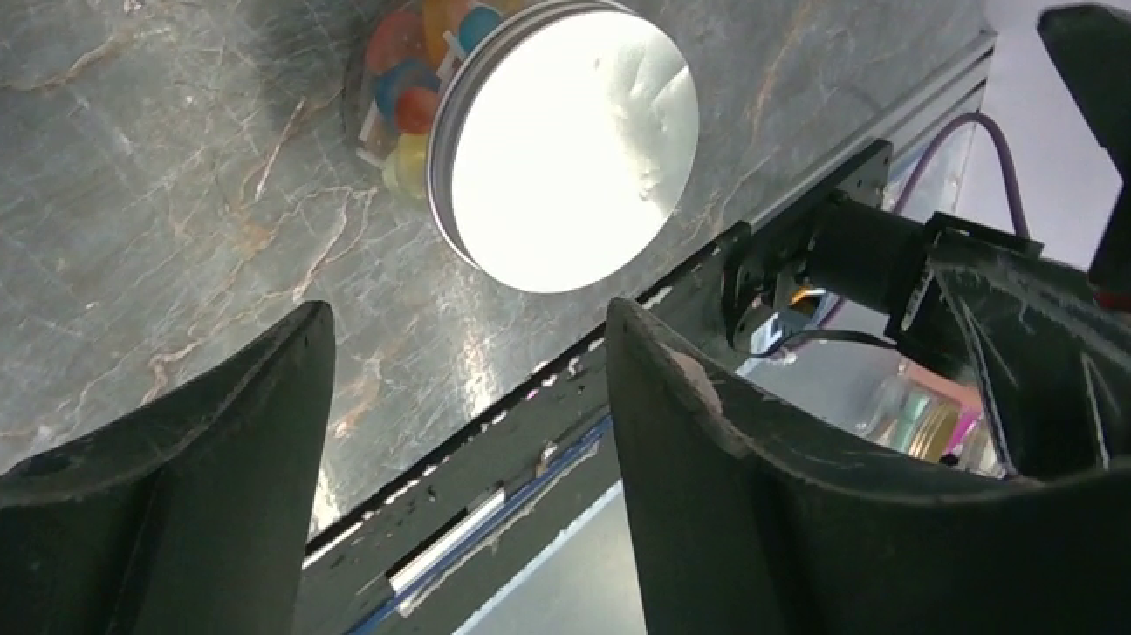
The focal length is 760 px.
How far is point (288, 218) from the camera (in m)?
0.239
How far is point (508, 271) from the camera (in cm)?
21.2
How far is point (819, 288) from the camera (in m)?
0.532
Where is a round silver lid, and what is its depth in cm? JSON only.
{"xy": [569, 119], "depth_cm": 20.5}
